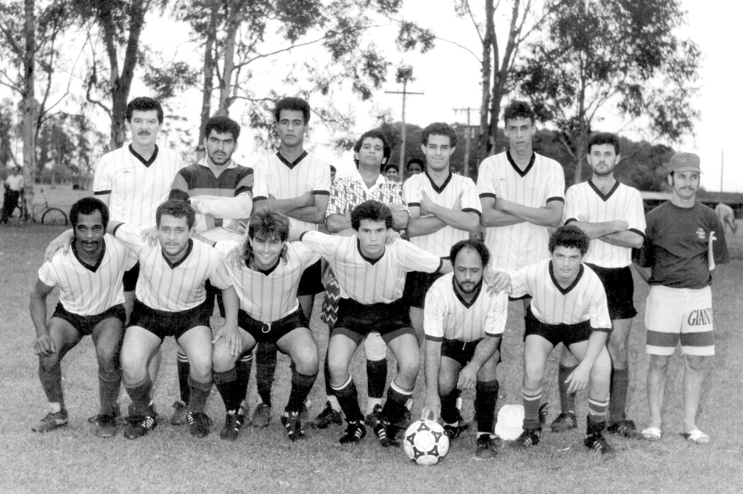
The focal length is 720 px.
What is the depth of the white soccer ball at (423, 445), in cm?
415.6
